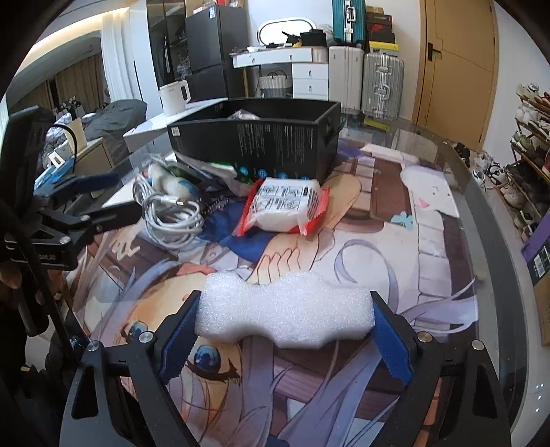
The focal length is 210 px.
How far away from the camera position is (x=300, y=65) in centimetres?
142.9

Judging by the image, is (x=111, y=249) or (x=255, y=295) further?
(x=111, y=249)

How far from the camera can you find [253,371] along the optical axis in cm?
9.7

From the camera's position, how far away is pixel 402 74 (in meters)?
1.115

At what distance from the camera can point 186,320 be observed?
84 millimetres

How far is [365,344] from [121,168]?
47.7 cm

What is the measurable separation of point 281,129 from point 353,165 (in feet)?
0.406

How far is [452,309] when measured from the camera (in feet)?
0.363

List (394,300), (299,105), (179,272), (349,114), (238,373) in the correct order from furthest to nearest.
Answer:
1. (349,114)
2. (299,105)
3. (179,272)
4. (394,300)
5. (238,373)

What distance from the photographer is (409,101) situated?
1587 mm

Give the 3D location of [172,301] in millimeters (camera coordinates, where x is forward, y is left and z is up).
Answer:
(127, 79, -44)

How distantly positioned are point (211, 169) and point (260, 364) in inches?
5.44

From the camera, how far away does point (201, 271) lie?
0.474 feet

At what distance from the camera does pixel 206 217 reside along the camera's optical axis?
18.4 cm

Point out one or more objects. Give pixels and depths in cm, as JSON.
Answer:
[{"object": "printed mat", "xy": [378, 258], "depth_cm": 14.7}, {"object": "red-edged packet", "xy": [285, 206], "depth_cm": 15.2}]

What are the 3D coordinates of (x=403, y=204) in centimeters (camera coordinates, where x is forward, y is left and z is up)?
(19.0, -12.0, 3.4)

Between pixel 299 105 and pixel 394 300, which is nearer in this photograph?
pixel 394 300

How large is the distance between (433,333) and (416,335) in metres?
0.060
